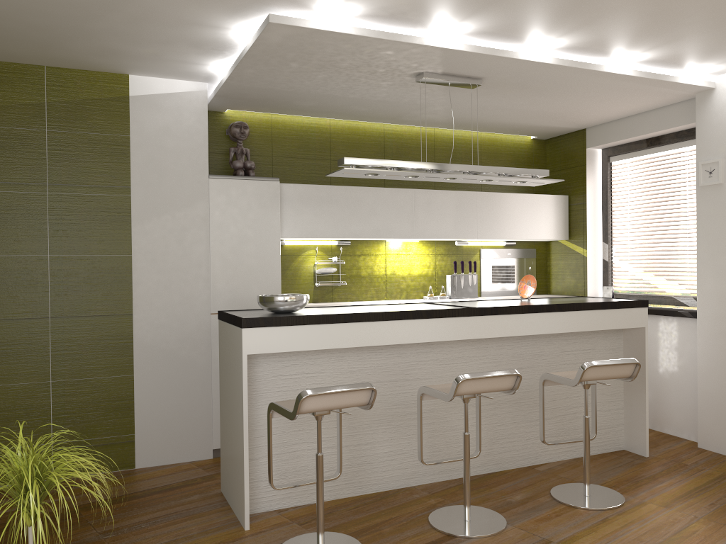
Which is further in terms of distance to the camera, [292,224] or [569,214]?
[569,214]

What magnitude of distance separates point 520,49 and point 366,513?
296 centimetres

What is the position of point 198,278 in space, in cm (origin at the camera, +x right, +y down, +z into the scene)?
(-119, 4, 457)

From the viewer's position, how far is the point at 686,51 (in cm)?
402

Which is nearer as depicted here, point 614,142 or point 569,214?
point 614,142

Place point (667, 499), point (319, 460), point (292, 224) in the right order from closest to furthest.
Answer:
point (319, 460), point (667, 499), point (292, 224)

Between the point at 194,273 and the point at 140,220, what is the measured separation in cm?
52

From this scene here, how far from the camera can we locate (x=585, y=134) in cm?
592

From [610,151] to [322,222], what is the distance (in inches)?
111

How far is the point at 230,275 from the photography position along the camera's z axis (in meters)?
4.66

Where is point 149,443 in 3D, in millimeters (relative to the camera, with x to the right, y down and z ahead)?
(-1504, 1213, 4438)

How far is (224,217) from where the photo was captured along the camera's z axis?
15.2 ft

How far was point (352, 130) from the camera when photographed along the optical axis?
5.56m

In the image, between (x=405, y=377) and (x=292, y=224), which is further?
(x=292, y=224)

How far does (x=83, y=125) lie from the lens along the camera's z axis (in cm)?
425

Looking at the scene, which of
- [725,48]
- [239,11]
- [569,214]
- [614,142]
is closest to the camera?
[239,11]

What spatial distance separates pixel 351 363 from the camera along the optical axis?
3816mm

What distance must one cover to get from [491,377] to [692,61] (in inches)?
107

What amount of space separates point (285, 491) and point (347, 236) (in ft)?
7.26

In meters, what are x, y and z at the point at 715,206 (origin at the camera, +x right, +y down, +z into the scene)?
(2.57, -0.48, 4.59)

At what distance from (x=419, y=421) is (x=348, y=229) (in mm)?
2109

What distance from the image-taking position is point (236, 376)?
3.49 meters

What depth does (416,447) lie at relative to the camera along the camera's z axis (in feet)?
13.1
